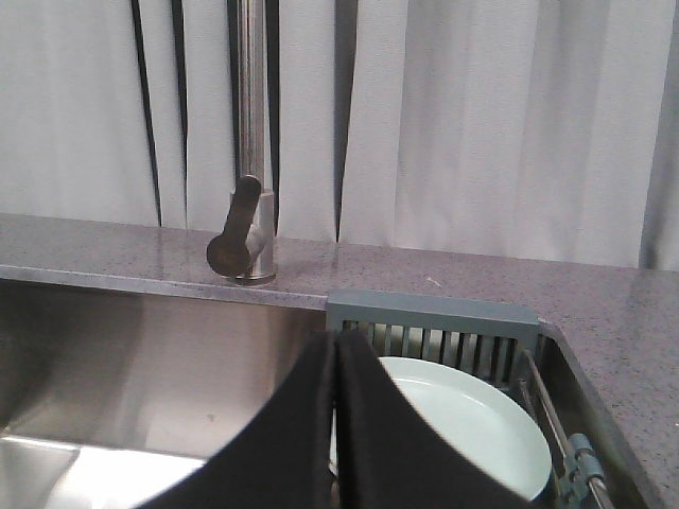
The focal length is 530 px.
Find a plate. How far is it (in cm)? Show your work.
Pixel: (472, 416)
Opposite edges: (397, 357), (549, 475)
Apparent span = sqrt((549 - 397)^2 + (475 - 357)^2) = 192 px
Actual span ≈ 16.3 cm
Distance from the camera = focal length * actual span / apparent span = 530 * 16.3 / 192 = 45.0 cm
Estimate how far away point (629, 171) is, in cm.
58.7
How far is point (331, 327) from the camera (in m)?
0.495
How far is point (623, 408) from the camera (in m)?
0.346
